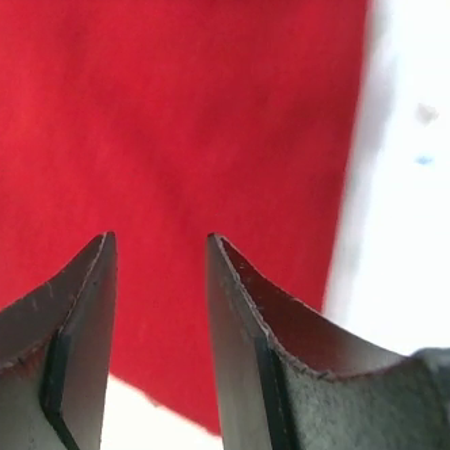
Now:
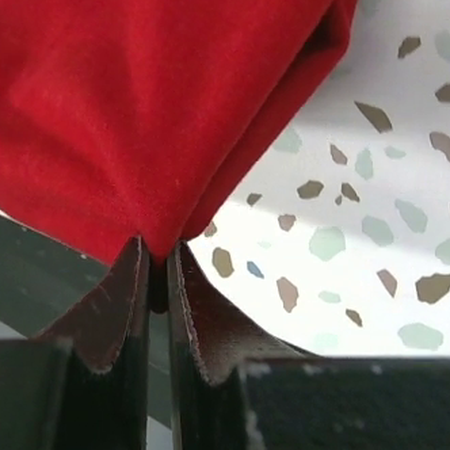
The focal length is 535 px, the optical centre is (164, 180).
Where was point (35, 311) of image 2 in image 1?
out of view
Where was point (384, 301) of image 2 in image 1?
out of view
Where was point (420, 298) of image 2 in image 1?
out of view
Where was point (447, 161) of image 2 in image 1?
out of view
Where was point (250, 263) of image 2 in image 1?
out of view
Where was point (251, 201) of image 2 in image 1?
out of view
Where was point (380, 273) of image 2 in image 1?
out of view
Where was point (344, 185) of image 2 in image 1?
out of view
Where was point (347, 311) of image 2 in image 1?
out of view
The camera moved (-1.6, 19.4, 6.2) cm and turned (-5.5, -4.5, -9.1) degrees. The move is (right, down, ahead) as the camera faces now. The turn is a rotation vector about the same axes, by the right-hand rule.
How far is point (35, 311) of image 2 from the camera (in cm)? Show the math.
Same point in image 1: out of view, so can't triangulate
Estimated depth: about 44.0 cm
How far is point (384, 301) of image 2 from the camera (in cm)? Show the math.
Same point in image 1: out of view, so can't triangulate
Estimated depth: about 24.8 cm
